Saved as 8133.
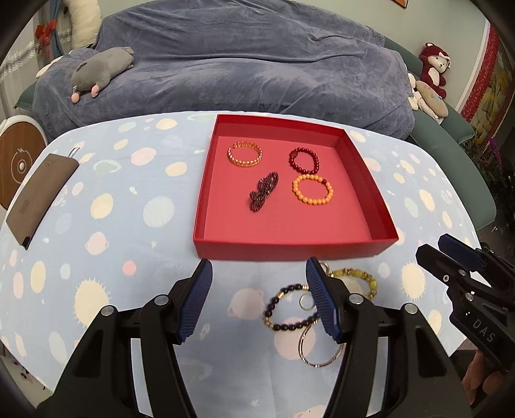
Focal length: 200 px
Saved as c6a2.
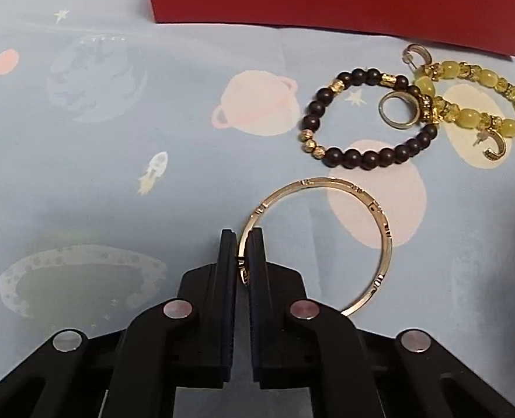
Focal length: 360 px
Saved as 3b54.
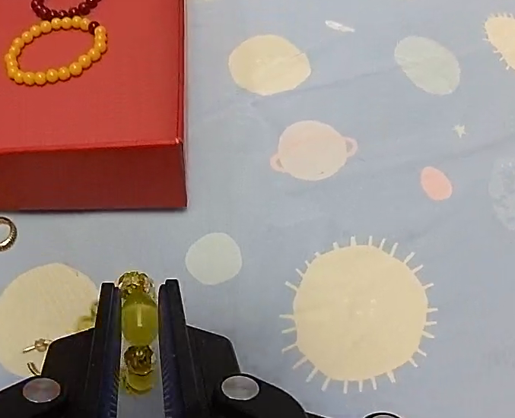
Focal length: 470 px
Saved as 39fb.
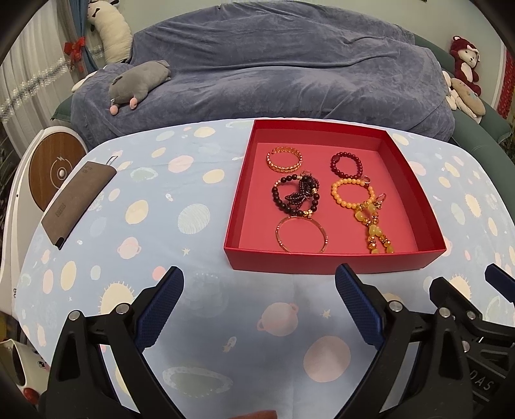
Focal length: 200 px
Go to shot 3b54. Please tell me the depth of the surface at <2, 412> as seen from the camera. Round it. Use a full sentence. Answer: The distance from the camera to the surface at <2, 412> is 0.06 m.
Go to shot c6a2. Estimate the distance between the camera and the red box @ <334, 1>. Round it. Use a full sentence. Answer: The depth of the red box @ <334, 1> is 0.15 m.
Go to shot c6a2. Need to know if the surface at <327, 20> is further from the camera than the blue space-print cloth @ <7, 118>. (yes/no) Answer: Yes
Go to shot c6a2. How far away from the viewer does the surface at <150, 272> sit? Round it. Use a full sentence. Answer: From where the picture was taken, the surface at <150, 272> is about 0.13 m away.
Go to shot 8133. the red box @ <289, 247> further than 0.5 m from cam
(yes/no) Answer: No
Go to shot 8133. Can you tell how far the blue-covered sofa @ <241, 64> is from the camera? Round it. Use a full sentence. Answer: The camera is separated from the blue-covered sofa @ <241, 64> by 0.78 m.
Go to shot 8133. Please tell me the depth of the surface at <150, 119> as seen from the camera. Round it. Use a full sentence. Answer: Relative to the camera, the surface at <150, 119> sits at a depth of 0.37 m.
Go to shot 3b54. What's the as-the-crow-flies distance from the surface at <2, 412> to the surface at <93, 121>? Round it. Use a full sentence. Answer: The direct distance between the surface at <2, 412> and the surface at <93, 121> works out to 0.20 m.
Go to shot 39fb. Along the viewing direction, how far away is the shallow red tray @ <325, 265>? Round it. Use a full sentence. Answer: From the lens, the shallow red tray @ <325, 265> is about 0.17 m away.
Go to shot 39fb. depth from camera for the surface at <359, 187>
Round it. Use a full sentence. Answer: Judging by eye, the surface at <359, 187> is 0.27 m from the camera.
